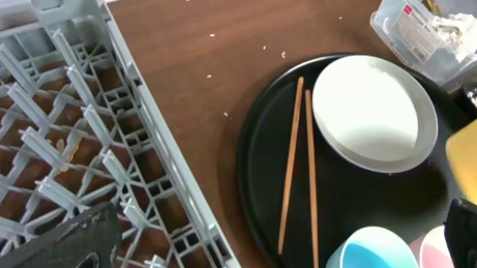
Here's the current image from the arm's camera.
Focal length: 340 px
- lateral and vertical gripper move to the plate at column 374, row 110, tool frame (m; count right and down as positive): 0.131, 0.160
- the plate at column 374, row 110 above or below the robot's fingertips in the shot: above
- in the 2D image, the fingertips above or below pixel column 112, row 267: above
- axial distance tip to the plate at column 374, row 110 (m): 0.370
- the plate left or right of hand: right
